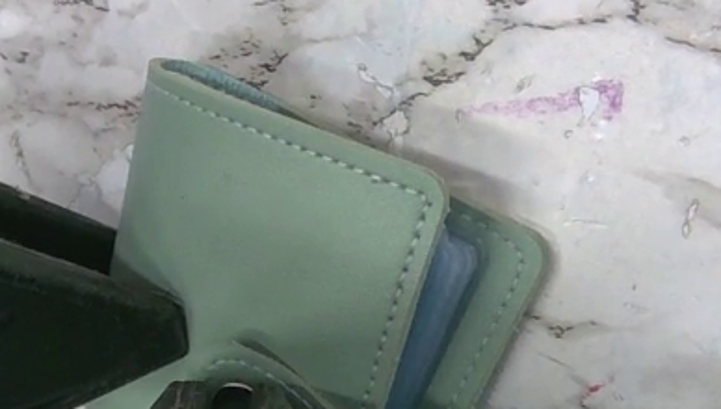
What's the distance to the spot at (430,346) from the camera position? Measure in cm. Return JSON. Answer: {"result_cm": 14.1}
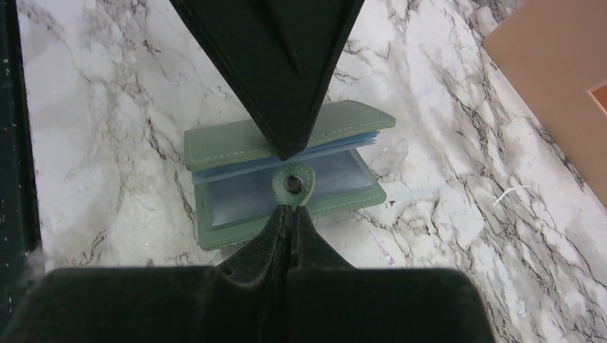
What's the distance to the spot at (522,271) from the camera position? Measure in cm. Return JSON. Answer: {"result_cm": 21.9}
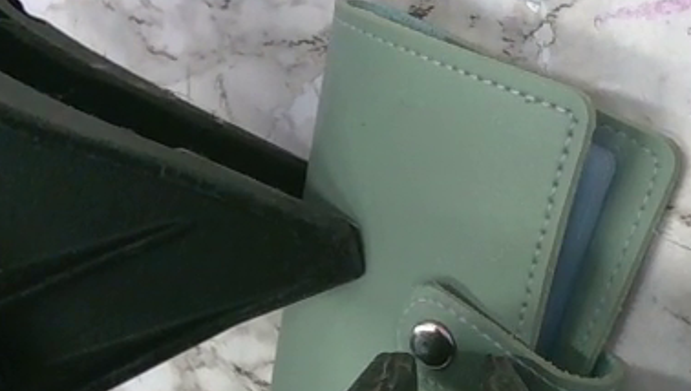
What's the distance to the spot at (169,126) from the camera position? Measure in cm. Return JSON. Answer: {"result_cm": 18.4}
